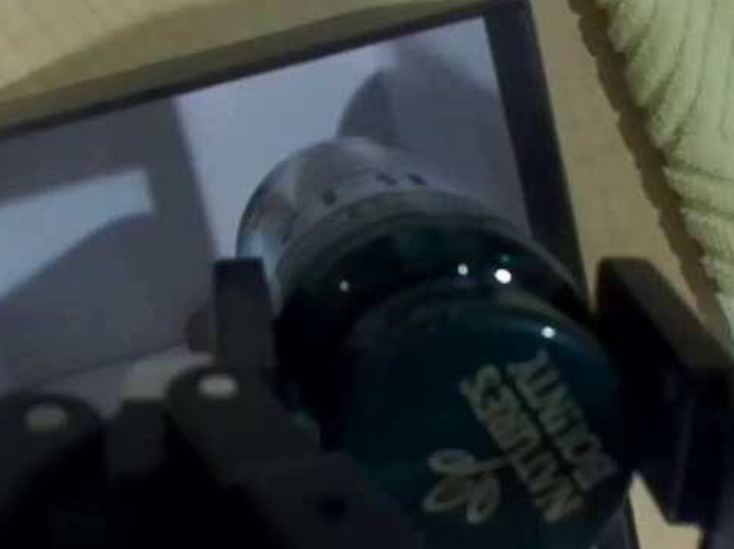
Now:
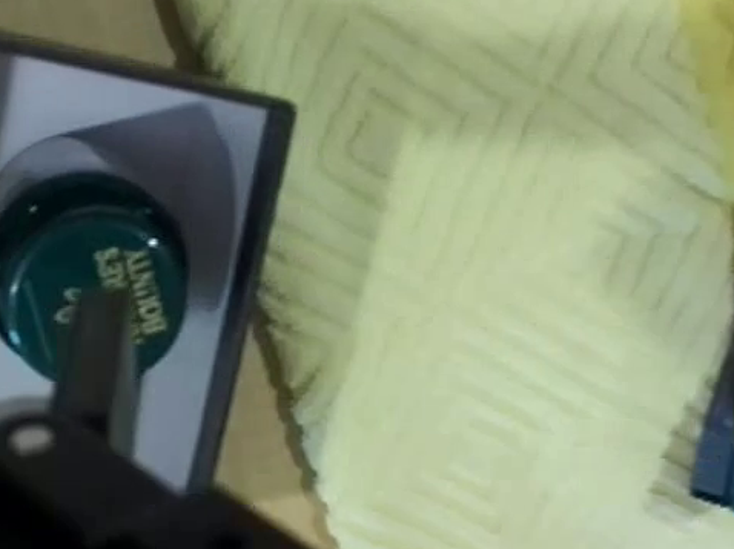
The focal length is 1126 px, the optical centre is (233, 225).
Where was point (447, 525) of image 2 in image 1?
out of view
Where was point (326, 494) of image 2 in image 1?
out of view
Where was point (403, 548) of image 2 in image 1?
out of view
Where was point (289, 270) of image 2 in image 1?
out of view
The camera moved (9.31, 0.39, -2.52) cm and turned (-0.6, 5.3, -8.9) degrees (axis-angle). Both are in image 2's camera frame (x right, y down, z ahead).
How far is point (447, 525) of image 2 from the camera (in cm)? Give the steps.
In image 1: out of view, so can't triangulate
Depth ≈ 38.3 cm
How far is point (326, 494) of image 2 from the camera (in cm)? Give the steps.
In image 1: out of view, so can't triangulate
Depth ≈ 37.3 cm
